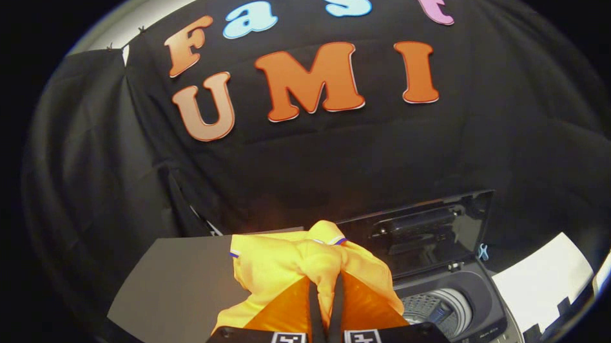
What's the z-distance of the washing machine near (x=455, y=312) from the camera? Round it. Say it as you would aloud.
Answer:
thirty-three centimetres
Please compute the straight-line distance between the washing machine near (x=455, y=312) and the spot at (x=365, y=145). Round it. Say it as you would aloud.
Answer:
seventy-eight centimetres
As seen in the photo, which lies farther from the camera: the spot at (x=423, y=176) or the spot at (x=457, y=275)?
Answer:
the spot at (x=423, y=176)
